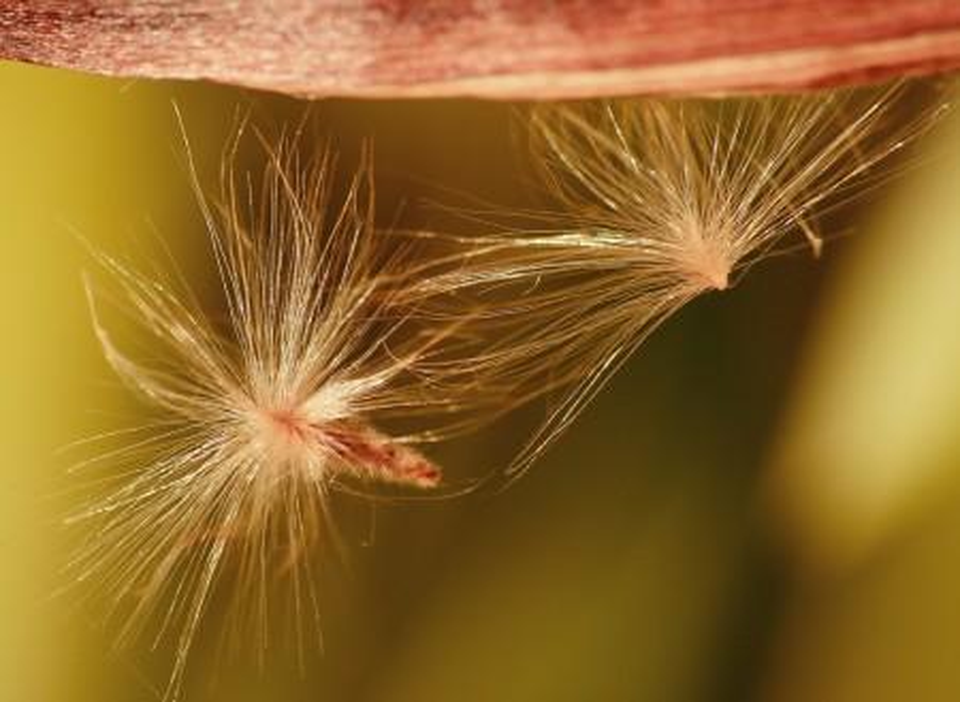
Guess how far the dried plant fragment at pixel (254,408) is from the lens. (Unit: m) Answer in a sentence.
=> From the viewpoint of this photo, the dried plant fragment at pixel (254,408) is 0.067 m away.
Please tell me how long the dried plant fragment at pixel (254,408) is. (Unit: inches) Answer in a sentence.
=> Taking its longest dimension, the dried plant fragment at pixel (254,408) measures about 0.8 in.
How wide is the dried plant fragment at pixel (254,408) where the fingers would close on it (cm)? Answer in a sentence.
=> The dried plant fragment at pixel (254,408) has a width of 1.4 cm.
